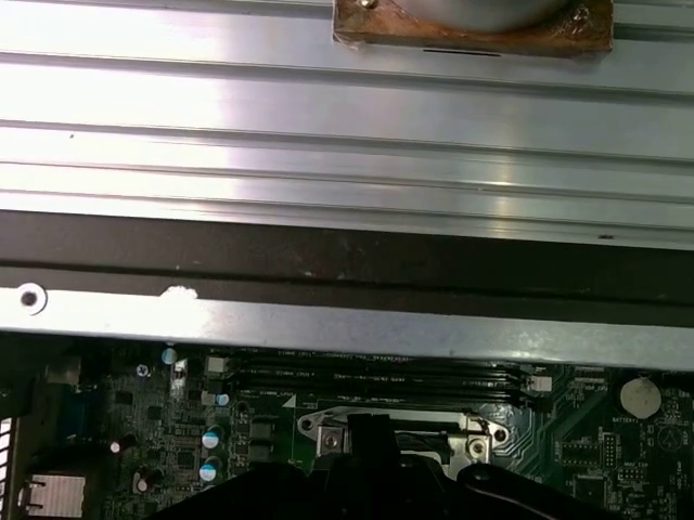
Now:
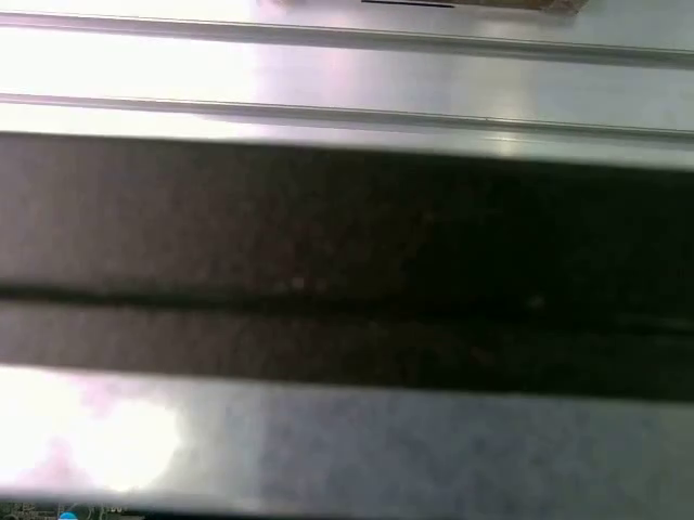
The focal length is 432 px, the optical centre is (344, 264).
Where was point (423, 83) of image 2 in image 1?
[471, 120]
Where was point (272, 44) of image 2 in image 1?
[344, 86]
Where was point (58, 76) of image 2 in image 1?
[162, 111]
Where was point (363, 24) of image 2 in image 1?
[421, 69]
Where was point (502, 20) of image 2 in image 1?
[538, 66]
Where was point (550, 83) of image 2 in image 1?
[577, 120]
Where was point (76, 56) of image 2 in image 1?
[178, 95]
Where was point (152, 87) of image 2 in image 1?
[242, 121]
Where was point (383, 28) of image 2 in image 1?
[438, 73]
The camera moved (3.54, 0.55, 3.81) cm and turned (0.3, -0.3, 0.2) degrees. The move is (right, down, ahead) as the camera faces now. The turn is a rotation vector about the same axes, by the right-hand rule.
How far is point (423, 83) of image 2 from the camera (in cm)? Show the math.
Match in image 1: (471, 120)
Lens distortion: small
Without the rotation = (471, 120) rotated by (-0.3, 0.3, -0.2) degrees = (473, 122)
Parallax in x = 473 - 423 = 50 px
Pixels from centre = 473 - 344 = 129 px
Depth = (focal length * move right - pixels from centre * move ahead) / parallax = (432 * 3.54 - 129 * 3.81) / 50 = (1529.28 - 491.49) / 50 = 1037.79 / 50 = 20.8 cm
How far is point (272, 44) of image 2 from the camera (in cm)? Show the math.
Match in image 1: (344, 86)
Lens distortion: small
Without the rotation = (344, 86) rotated by (-0.3, 0.3, -0.2) degrees = (346, 89)
Parallax in x = 346 - 272 = 74 px
Pixels from centre = 346 - 344 = 2 px
Depth = (focal length * move right - pixels from centre * move ahead) / parallax = (432 * 3.54 - 2 * 3.81) / 74 = (1529.28 - 7.62) / 74 = 1521.66 / 74 = 20.6 cm
